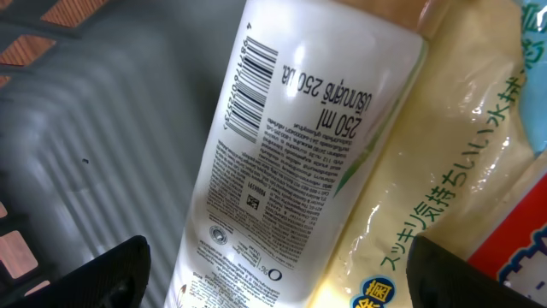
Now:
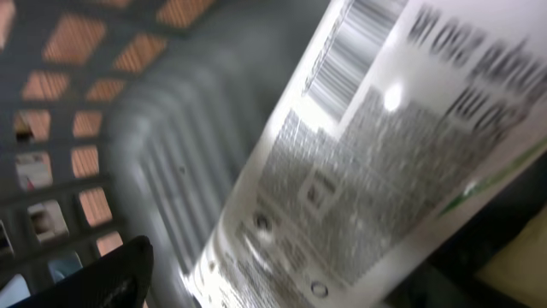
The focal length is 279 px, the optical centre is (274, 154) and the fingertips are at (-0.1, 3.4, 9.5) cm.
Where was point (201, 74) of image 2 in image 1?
[96, 70]
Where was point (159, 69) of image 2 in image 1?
[49, 65]
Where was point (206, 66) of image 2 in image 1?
[100, 63]
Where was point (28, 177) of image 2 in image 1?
out of view
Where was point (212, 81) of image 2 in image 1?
[108, 77]
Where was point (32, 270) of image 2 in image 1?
out of view
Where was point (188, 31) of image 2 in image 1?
[79, 31]
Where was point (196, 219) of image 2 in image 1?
[105, 208]
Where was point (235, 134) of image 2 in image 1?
[135, 126]
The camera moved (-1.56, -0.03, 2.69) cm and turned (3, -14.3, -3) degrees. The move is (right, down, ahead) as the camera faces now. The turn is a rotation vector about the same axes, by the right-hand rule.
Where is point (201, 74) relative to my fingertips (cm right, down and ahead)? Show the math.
In image 1: (96, 70)
Lens distortion: small, but the parallax is too slight for a reliable depth
Depth by eye ≈ 12.8 cm
Right of the camera = (x − centre x) × depth / focal length = (201 − 274) × 12.8 / 279 = -3.3 cm
Down from the camera = (y − centre y) × depth / focal length = (74 − 154) × 12.8 / 279 = -3.7 cm
From the fingertips = (right, down, depth) − fingertips = (-3.3, -3.7, 12.8) − (-0.1, 3.4, 9.5) = (-3.2, -7.1, 3.3) cm
Would closing now pinch that exact spot? no
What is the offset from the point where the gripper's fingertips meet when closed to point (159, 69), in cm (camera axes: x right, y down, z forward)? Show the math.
In image 1: (49, 65)
Lens distortion: small
Without the rotation = (49, 65) rotated by (-3, 14.3, 3) degrees = (152, 84)
Parallax in y = 84 − 69 = 15 px
Pixels from centre = 84 − 154 = -70 px
Depth = (focal length × move down − pixels from centre × move ahead) / parallax = (279 × (-0.03) − (-70) × 2.69) / 15 = (-8.37 − (-188.3)) / 15 = 179.93 / 15 = 12.0 cm
Right of the camera = (x − centre x) × depth / focal length = (159 − 274) × 12.0 / 279 = -4.9 cm
Down from the camera = (y − centre y) × depth / focal length = (69 − 154) × 12.0 / 279 = -3.7 cm
From the fingertips = (right, down, depth) − fingertips = (-4.9, -3.7, 12.0) − (-0.1, 3.4, 9.5) = (-4.8, -7.1, 2.5) cm
Would closing now pinch that exact spot? no
